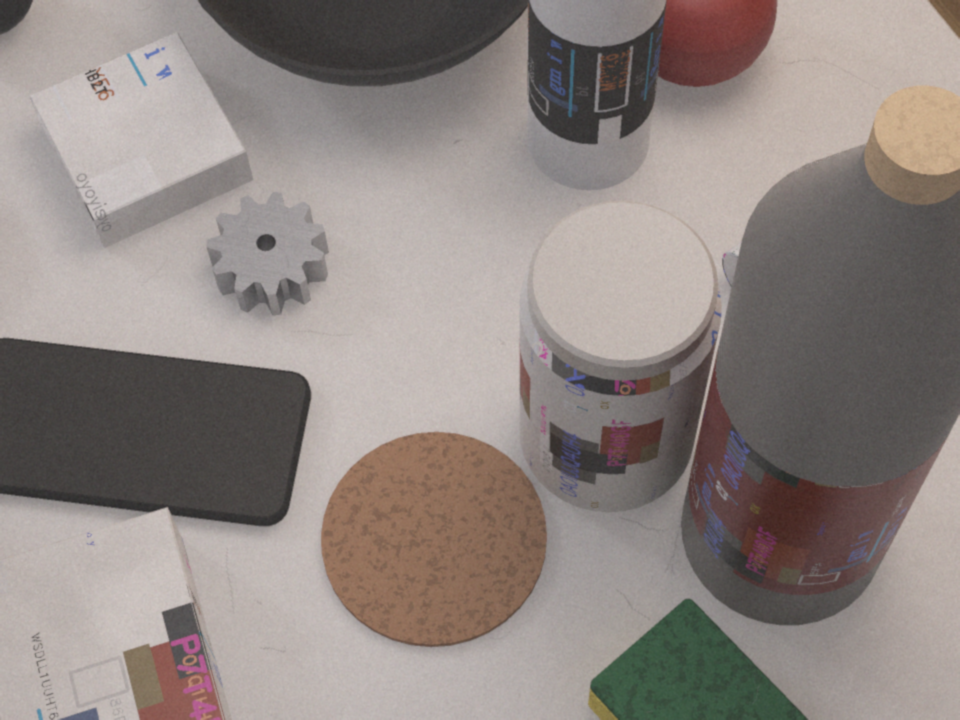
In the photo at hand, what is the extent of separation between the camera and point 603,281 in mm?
669

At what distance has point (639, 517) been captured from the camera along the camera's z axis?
2.561 feet

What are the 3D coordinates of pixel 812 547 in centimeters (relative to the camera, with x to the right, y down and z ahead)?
(12.6, 7.1, 67.3)

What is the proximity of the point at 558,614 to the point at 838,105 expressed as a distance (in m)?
0.298

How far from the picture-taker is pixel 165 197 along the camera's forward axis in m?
0.837

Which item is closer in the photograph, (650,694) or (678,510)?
(650,694)

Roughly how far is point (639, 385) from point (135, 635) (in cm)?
23.1

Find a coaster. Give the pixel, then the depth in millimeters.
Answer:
(434,539), 773 millimeters

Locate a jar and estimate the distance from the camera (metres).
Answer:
[615,353], 0.655 metres

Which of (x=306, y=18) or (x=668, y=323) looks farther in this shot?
(x=306, y=18)

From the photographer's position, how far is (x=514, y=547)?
771 millimetres

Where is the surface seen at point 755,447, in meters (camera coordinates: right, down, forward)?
(0.097, 0.031, 0.623)

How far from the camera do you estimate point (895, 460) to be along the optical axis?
0.602m

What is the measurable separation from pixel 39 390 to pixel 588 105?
0.279 m

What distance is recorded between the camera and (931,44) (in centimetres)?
89.0

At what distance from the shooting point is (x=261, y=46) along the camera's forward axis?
86.2cm

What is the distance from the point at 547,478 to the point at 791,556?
12.7 cm

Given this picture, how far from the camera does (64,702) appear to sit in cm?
70.9
